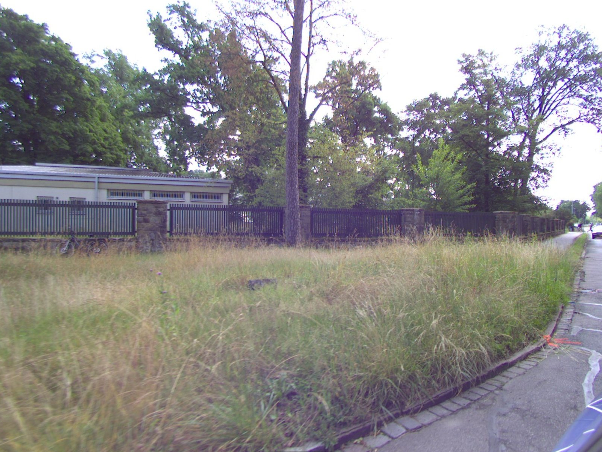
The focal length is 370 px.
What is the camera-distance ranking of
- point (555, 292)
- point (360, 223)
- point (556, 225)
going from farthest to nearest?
point (556, 225) > point (360, 223) > point (555, 292)

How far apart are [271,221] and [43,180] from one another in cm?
1361

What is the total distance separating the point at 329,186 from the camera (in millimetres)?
18739

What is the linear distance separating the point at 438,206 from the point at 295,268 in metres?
18.0

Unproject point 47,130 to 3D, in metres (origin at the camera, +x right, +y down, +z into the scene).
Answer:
(-19.76, -7.19, 28.99)

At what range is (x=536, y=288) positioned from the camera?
6069 mm

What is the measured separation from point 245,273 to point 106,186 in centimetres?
1923

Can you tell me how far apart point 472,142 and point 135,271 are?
99.4 feet

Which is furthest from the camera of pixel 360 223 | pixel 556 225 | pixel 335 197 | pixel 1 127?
pixel 556 225

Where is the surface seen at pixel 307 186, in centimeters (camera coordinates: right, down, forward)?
(36, -212, 2086)

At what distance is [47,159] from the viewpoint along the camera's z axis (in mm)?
29960

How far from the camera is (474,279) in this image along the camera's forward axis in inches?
256

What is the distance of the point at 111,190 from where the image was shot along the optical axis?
2241 centimetres

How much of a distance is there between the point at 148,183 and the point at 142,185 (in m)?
0.33

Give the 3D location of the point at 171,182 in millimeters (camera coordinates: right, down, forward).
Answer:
(-8046, -2566, 23142)

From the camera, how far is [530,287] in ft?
19.9

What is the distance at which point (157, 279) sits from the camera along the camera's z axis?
765 centimetres

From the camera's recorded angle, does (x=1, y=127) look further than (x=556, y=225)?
No

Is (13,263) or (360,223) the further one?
(360,223)

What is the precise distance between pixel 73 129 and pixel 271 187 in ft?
68.5

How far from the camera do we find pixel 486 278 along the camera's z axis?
21.6 feet

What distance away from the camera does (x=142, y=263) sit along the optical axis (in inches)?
348
